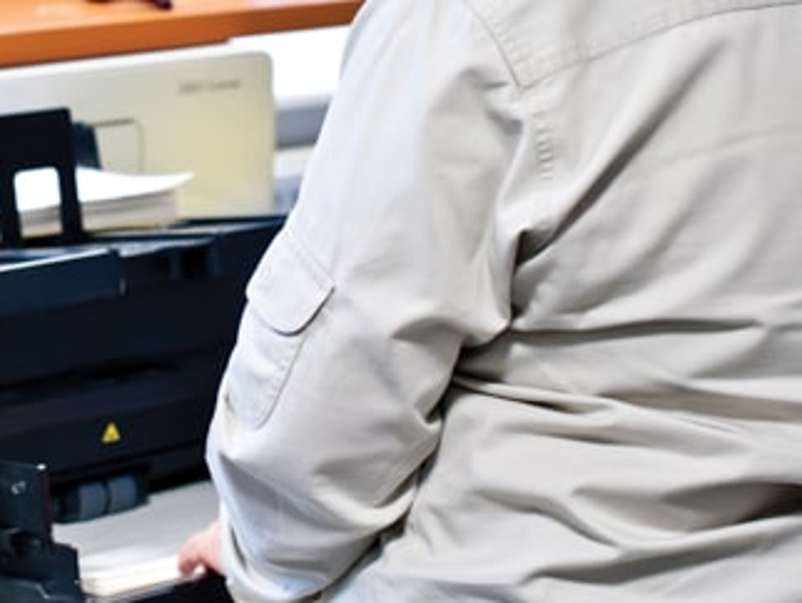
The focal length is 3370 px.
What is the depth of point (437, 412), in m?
2.13
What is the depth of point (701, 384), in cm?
207.3
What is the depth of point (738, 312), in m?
2.05
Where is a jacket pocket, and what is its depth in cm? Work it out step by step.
Location: (272, 330)
Edges: (242, 422), (300, 250)
Apparent span = √((300 - 242)² + (422 - 250)²) = 182 px
True span ≈ 11.4 cm
Distance = focal length × true span / apparent span = 3370 × 11.4 / 182 = 211.1 cm
